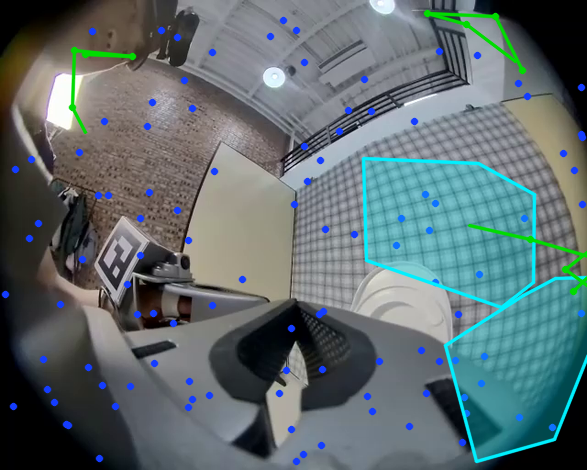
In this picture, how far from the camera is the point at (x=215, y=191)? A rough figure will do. 80 centimeters
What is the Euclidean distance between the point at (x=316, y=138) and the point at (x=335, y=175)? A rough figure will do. 242 centimeters
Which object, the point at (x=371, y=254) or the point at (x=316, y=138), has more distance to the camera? the point at (x=316, y=138)
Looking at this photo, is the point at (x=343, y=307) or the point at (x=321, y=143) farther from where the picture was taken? the point at (x=321, y=143)
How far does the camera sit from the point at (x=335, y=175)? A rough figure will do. 105 centimeters
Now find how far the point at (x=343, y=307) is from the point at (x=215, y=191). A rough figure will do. 107 centimeters
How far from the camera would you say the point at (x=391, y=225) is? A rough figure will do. 63 centimeters
